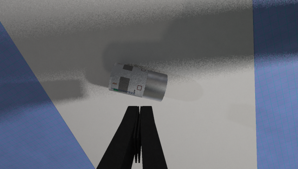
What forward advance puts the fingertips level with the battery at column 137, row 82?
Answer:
I'd say 42 millimetres.
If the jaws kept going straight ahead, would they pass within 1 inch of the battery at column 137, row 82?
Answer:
Yes.
